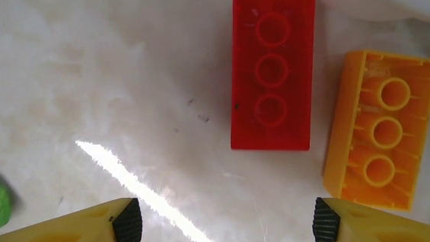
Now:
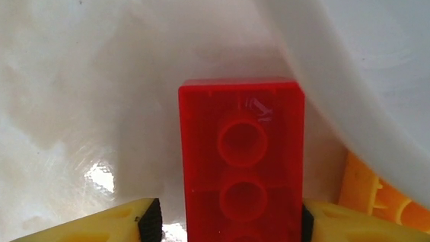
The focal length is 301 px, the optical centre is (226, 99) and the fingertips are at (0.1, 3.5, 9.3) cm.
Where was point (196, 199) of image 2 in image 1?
[240, 76]
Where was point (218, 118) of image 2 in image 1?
[258, 11]
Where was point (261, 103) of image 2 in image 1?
[285, 4]
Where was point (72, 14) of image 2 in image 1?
out of view
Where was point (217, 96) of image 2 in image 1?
out of view
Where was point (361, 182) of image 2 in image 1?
[353, 73]
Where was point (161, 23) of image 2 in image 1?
out of view
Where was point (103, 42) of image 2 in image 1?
out of view
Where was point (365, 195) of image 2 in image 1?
[355, 81]
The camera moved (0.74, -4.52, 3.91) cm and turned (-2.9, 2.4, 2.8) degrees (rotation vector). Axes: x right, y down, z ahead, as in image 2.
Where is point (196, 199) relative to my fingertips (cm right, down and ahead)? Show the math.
Same point in image 1: (240, 76)
Lens distortion: small
With the camera's turn undone = (240, 76) rotated by (2.9, -2.4, -2.8) degrees = (226, 60)
Parallax in y = 60 − 199 = -139 px
Pixels from centre = 60 − 99 = -39 px
Depth = (focal length × move down − pixels from centre × move ahead) ÷ parallax = (301 × (-4.52) − (-39) × 3.91) ÷ (-139) = (-1360.52 − (-152.49)) ÷ (-139) = -1208.03 ÷ (-139) = 8.7 cm
Right of the camera = (x − centre x) × depth ÷ focal length = (196 − 226) × 8.7 ÷ 301 = -0.9 cm
Down from the camera = (y − centre y) × depth ÷ focal length = (199 − 99) × 8.7 ÷ 301 = 2.9 cm
From the fingertips = (right, down, depth) − fingertips = (-0.9, 2.9, 8.7) − (0.1, 3.5, 9.3) = (-1.0, -0.6, -0.6) cm
Would closing now pinch that exact spot? yes
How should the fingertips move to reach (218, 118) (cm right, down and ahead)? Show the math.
Same point in image 1: (258, 11)
Lens distortion: small
With the camera's turn undone = (258, 11) rotated by (2.9, -2.4, -2.8) degrees = (241, -7)
Parallax in y = -7 − 118 = -125 px
Pixels from centre = -7 − 99 = -106 px
Depth = (focal length × move down − pixels from centre × move ahead) ÷ parallax = (301 × (-4.52) − (-106) × 3.91) ÷ (-125) = (-1360.52 − (-414.46)) ÷ (-125) = -946.06 ÷ (-125) = 7.6 cm
Right of the camera = (x − centre x) × depth ÷ focal length = (218 − 226) × 7.6 ÷ 301 = -0.2 cm
Down from the camera = (y − centre y) × depth ÷ focal length = (118 − 99) × 7.6 ÷ 301 = 0.5 cm
From the fingertips = (right, down, depth) − fingertips = (-0.2, 0.5, 7.6) − (0.1, 3.5, 9.3) = (-0.3, -3.0, -1.7) cm
Would closing now pinch that exact spot? no
